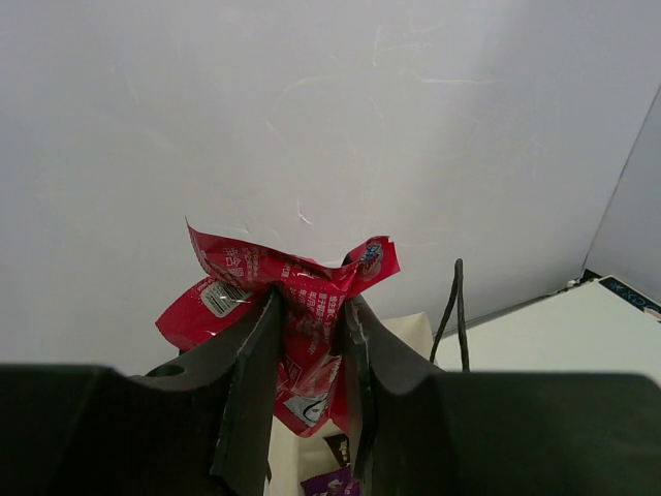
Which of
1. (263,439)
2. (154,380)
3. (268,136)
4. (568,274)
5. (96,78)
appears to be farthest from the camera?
(568,274)

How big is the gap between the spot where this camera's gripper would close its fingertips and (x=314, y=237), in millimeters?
285

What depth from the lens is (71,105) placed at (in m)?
0.291

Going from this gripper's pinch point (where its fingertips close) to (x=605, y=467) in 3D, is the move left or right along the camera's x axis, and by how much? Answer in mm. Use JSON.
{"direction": "right", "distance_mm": 27}

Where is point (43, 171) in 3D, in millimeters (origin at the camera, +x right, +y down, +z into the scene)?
(-218, -63, 304)

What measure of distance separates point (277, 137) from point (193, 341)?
0.257 meters

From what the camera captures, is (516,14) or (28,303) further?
(516,14)

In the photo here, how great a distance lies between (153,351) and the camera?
428 millimetres

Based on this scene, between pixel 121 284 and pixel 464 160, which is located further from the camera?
pixel 464 160

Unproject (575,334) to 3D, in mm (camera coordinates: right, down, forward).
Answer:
(336, 110, 550)

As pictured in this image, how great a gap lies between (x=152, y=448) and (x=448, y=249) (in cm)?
50.9

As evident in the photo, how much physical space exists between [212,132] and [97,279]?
0.170 metres

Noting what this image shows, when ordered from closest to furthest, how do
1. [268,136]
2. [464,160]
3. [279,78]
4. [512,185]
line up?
[279,78] < [268,136] < [464,160] < [512,185]

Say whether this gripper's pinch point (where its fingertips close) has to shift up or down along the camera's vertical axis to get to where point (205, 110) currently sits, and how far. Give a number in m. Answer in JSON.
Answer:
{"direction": "up", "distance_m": 0.134}

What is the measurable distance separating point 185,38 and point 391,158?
0.716 ft

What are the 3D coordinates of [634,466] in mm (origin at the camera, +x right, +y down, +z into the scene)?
(23, 16, 30)

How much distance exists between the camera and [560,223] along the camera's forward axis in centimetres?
58.9

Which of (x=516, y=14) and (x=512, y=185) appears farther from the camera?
(x=512, y=185)

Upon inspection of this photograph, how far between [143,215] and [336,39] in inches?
8.77

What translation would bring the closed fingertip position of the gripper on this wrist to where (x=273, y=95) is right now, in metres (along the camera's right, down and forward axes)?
(-0.042, -0.151, 0.191)

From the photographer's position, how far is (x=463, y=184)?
0.475 metres

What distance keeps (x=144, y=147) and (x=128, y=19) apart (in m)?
0.090

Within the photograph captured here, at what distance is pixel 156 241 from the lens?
14.46 inches

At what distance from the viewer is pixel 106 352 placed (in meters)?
0.406

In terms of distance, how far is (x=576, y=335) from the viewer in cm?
54.8

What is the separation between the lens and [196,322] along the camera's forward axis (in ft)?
0.468

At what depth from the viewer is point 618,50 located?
458 millimetres
